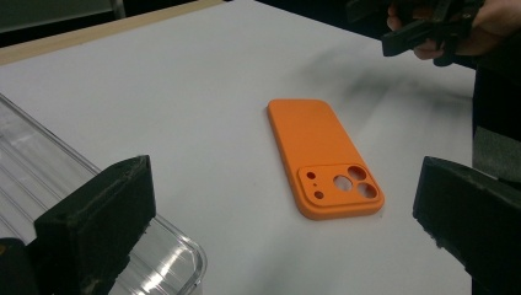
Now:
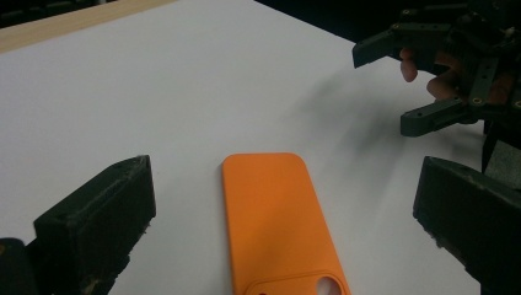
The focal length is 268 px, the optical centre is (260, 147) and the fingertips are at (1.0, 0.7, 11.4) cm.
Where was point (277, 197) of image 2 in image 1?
[312, 124]
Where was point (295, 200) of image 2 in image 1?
[326, 127]
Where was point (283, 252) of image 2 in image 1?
[321, 152]
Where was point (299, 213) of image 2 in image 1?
[329, 133]
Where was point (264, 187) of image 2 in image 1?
[302, 119]
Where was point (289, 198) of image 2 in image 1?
[321, 125]
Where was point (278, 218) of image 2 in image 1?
[315, 135]
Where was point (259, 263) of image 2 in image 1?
[305, 157]
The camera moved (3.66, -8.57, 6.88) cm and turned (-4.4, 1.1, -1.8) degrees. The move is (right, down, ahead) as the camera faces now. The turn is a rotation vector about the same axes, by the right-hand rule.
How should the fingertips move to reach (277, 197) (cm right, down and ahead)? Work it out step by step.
Match in image 1: (312, 124)
Lens distortion: small
With the camera's turn undone = (312, 124) rotated by (4.4, -1.1, 1.8) degrees = (308, 105)
Parallax in y = 105 - 197 = -92 px
Pixels from centre = 105 - 147 = -42 px
Depth = (focal length · move down - pixels from centre · move ahead) / parallax = (268 · (-8.57) - (-42) · 6.88) / (-92) = (-2296.76 - (-288.96)) / (-92) = -2007.8 / (-92) = 21.8 cm
Right of the camera = (x - centre x) · depth / focal length = (277 - 260) · 21.8 / 268 = 1.4 cm
Down from the camera = (y - centre y) · depth / focal length = (197 - 147) · 21.8 / 268 = 4.1 cm
Offset = (right, down, depth) - fingertips = (1.4, 4.1, 21.8) - (1.0, 0.7, 11.4) = (0.4, 3.4, 10.4) cm
Would the fingertips close on that exact spot? no
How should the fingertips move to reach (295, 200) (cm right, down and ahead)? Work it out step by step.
Match in image 1: (326, 127)
Lens distortion: small
With the camera's turn undone = (326, 127) rotated by (4.4, -1.1, 1.8) degrees = (322, 108)
Parallax in y = 108 - 200 = -92 px
Pixels from centre = 108 - 147 = -39 px
Depth = (focal length · move down - pixels from centre · move ahead) / parallax = (268 · (-8.57) - (-39) · 6.88) / (-92) = (-2296.76 - (-268.32)) / (-92) = -2028.44 / (-92) = 22.0 cm
Right of the camera = (x - centre x) · depth / focal length = (295 - 260) · 22.0 / 268 = 2.9 cm
Down from the camera = (y - centre y) · depth / focal length = (200 - 147) · 22.0 / 268 = 4.4 cm
Offset = (right, down, depth) - fingertips = (2.9, 4.4, 22.0) - (1.0, 0.7, 11.4) = (1.9, 3.7, 10.6) cm
Would the fingertips close on that exact spot? no
